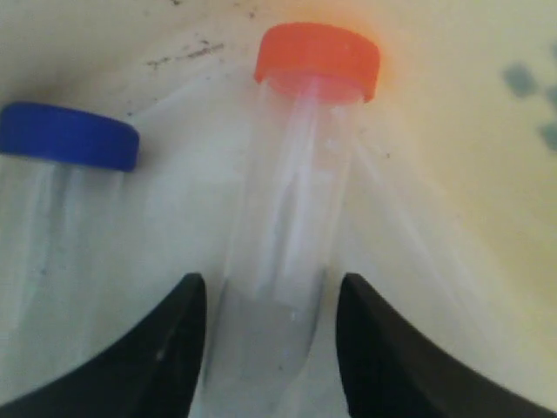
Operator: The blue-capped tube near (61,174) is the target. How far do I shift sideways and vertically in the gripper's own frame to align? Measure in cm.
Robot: Left by 6.3 centimetres; up by 3.2 centimetres
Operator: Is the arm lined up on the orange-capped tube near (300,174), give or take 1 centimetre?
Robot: No
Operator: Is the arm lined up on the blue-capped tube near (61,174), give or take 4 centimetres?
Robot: No
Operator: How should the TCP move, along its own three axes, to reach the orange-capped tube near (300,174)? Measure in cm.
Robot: Right by 0.8 centimetres; up by 3.2 centimetres; forward by 2.0 centimetres
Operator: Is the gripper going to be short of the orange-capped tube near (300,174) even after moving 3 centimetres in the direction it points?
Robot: No
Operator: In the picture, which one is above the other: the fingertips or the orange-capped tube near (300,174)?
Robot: The orange-capped tube near (300,174)
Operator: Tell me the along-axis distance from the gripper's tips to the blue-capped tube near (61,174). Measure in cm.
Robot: Roughly 2.1 centimetres
